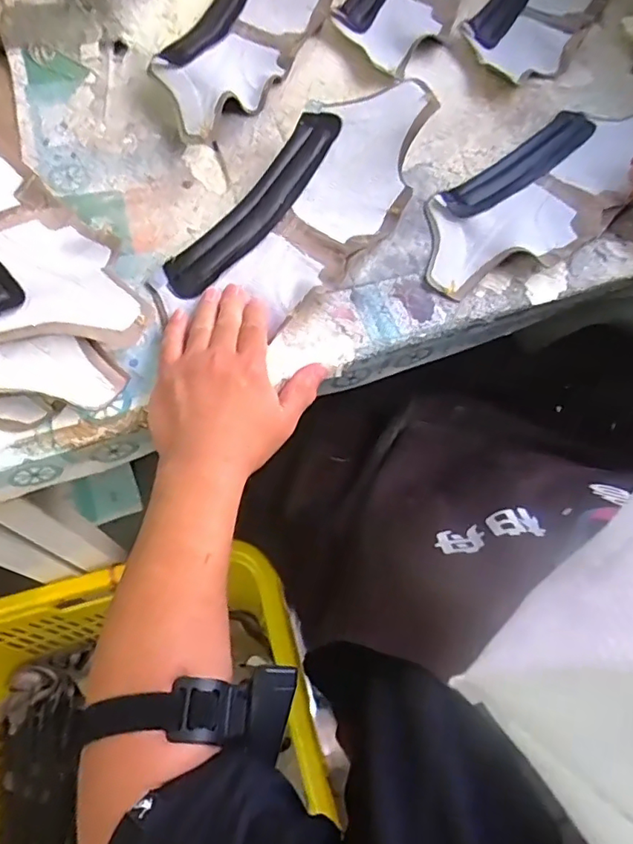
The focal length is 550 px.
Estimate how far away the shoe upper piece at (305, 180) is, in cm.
52.9
